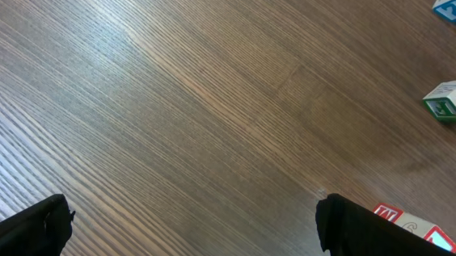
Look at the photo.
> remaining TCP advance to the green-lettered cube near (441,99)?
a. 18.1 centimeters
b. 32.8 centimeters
a
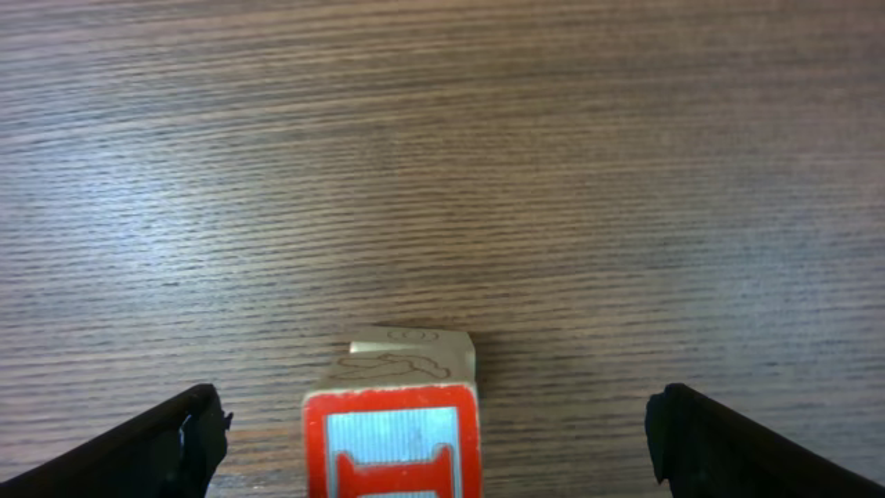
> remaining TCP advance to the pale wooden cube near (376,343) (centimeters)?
1.6 centimeters
